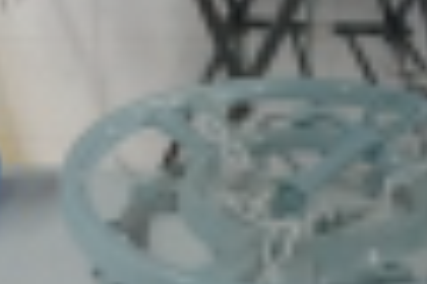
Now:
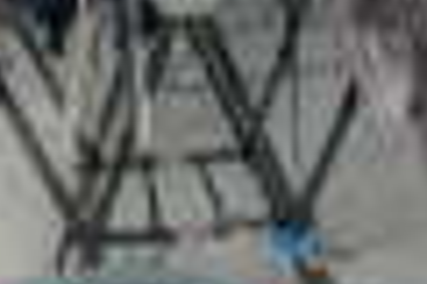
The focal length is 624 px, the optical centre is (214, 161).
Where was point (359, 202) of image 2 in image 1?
out of view
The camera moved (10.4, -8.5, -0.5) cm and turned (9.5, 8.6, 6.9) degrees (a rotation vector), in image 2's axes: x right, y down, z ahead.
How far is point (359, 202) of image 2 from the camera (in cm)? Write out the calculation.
Match in image 1: out of view, so can't triangulate
Depth ≈ 186.4 cm
